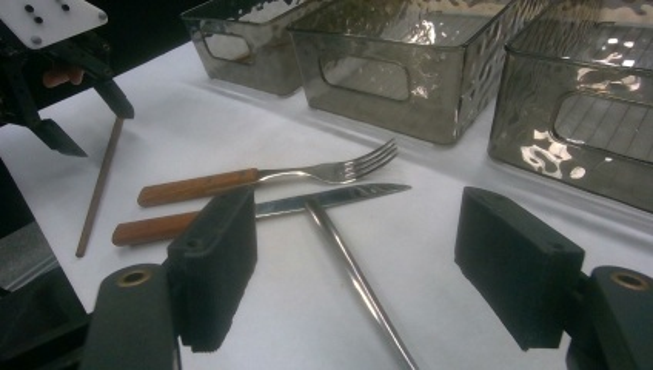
<question>Where along the depth axis is the spot at pixel (547, 40), counting from the camera? No need to be exact.</question>
<answer>9in</answer>
<question>Determine whether the spot at pixel (102, 182) is located at a distance greater than 6.9in from the camera. Write 1 for yes and 0 for no.</question>
<answer>1</answer>
<question>Of the spot at pixel (342, 53) and the spot at pixel (322, 289), which is a longer way from the camera?</question>
<answer>the spot at pixel (342, 53)</answer>
<question>Checking: how far is the spot at pixel (444, 285) from my camera right now? No need to be exact.</question>
<answer>7in</answer>
<question>distance the spot at pixel (444, 285) and the spot at pixel (291, 278)
No need to be exact.</question>
<answer>3in</answer>
<question>How far apart are the spot at pixel (103, 60) and the spot at pixel (547, 40) in real space, point to point? No need to be exact.</question>
<answer>14in</answer>
